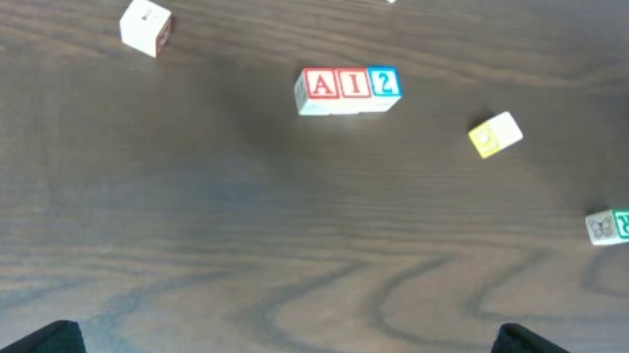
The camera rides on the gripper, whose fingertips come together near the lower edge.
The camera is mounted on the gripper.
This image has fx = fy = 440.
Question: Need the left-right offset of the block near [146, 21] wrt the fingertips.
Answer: 10.9 centimeters left.

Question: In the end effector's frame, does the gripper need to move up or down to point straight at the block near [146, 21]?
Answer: Up.

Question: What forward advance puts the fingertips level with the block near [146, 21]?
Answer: 30.2 centimeters.

